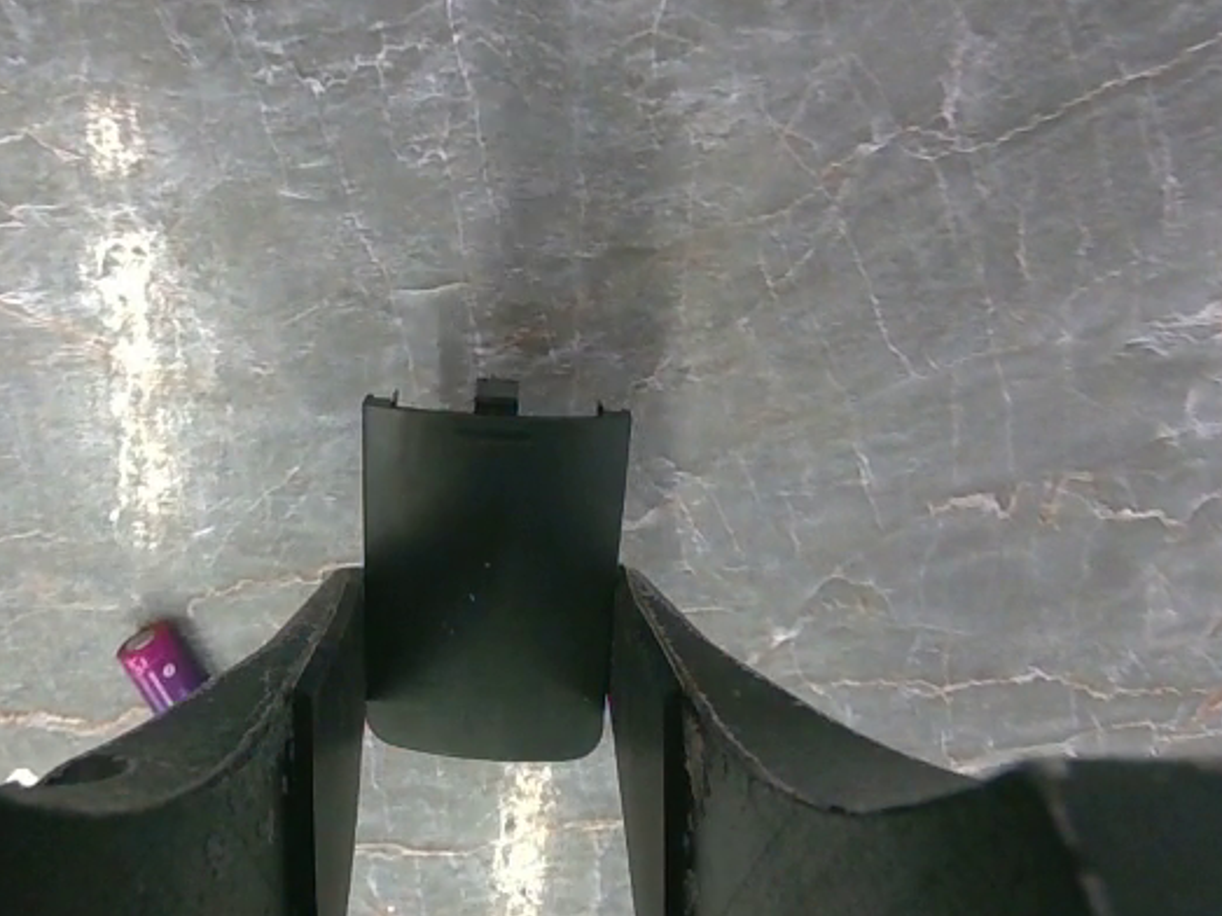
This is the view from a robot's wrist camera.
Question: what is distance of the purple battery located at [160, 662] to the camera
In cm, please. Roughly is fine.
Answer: 17 centimetres

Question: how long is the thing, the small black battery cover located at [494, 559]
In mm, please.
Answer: 58 millimetres

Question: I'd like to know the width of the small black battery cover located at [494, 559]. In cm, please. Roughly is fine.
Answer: 4 centimetres

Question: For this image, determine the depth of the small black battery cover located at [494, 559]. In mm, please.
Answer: 132 millimetres

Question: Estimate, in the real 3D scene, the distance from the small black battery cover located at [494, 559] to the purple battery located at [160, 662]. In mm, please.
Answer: 75 millimetres

